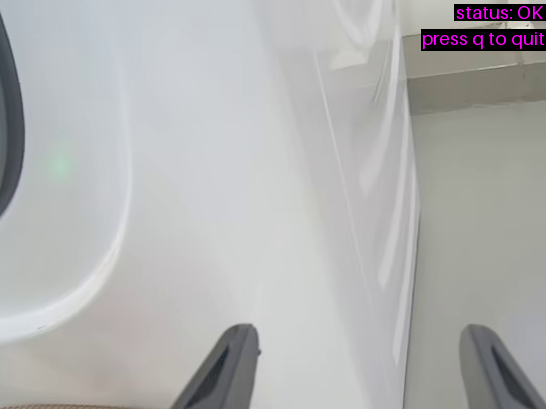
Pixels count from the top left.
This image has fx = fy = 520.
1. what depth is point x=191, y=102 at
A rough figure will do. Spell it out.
Twenty-two centimetres.
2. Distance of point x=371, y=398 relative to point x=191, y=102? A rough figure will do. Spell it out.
Twenty-two centimetres.
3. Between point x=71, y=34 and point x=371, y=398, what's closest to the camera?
Point x=71, y=34.
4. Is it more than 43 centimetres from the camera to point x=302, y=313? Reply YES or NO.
NO.
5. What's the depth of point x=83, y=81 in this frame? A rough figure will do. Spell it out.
Twenty-five centimetres.
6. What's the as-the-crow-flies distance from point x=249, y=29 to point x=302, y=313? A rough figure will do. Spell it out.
Fifteen centimetres.
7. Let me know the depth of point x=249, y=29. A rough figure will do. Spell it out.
Nineteen centimetres.
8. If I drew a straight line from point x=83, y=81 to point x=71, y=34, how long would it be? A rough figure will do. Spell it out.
Two centimetres.
